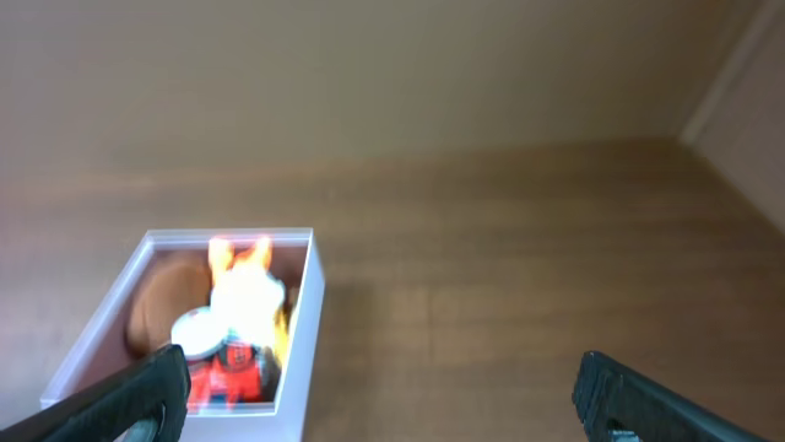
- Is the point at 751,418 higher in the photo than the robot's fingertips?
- No.
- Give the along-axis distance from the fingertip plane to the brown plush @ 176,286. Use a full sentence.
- The forward offset of the brown plush @ 176,286 from the gripper's fingertips along the tool axis is 10.5 in.
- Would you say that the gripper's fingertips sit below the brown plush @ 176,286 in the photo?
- Yes.
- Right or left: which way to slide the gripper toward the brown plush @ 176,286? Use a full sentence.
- To line up with the brown plush @ 176,286, the gripper must shift left.
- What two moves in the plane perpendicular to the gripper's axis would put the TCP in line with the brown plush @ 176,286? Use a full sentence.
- The alignment correction needed for the brown plush @ 176,286 in the gripper's own frame is 8.7 in left and 6.3 in down.
